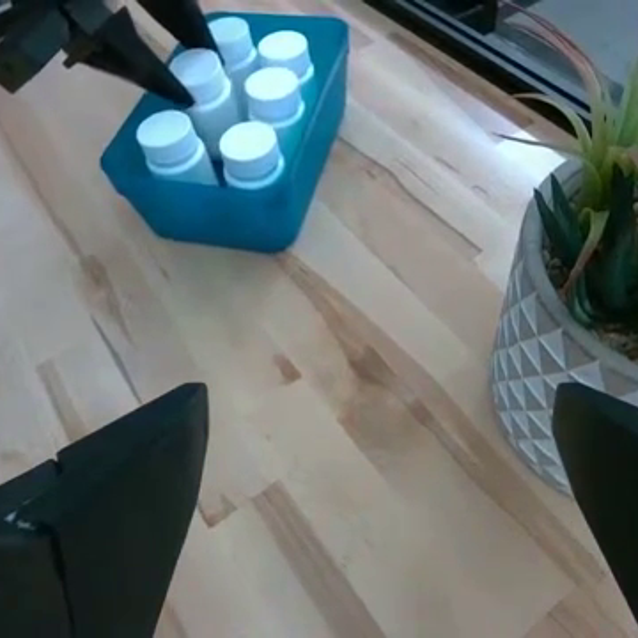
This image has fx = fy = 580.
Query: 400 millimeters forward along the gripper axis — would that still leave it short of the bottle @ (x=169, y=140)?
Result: no
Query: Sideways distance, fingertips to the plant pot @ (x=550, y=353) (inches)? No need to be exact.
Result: right: 3 inches
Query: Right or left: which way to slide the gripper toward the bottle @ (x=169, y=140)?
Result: left
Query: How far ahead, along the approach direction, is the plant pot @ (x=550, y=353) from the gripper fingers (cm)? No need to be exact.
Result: around 10 centimeters
